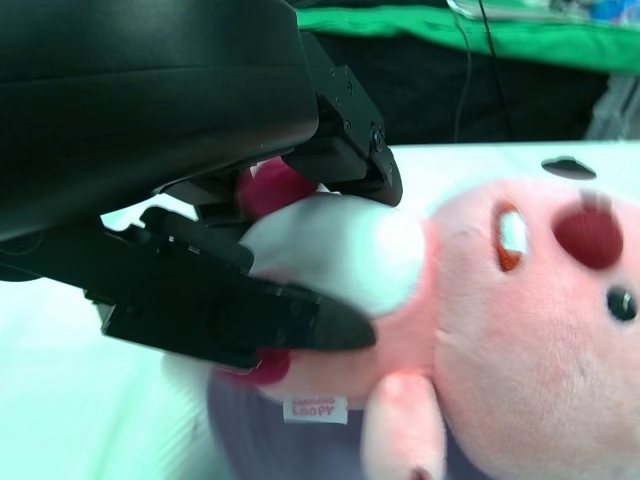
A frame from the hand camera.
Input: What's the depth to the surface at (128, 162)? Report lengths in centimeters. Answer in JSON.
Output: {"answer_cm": 6.1}
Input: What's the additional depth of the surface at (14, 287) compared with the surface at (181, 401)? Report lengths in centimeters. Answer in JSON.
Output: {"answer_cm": 6.5}
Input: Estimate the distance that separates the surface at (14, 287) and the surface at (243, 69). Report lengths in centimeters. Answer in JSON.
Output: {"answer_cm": 29.7}
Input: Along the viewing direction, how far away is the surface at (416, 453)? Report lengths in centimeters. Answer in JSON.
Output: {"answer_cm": 9.3}
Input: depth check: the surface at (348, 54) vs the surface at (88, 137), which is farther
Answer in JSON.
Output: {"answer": "surface at (348, 54)"}
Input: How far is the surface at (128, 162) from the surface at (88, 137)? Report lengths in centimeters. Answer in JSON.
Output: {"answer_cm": 0.6}
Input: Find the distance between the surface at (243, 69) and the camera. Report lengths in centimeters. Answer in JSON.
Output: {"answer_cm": 7.0}
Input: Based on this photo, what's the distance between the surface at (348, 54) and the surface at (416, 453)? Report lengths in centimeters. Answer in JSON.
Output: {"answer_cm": 75.3}
